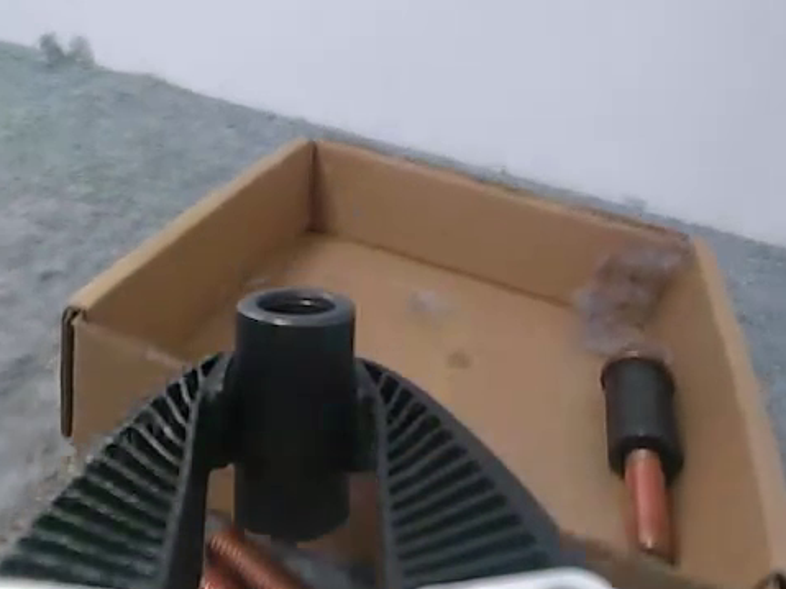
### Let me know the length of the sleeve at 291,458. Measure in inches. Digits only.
1.6

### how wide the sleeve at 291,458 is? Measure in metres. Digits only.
0.020

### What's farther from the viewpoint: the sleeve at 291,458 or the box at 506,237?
box

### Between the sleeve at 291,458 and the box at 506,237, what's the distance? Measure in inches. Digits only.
8.6

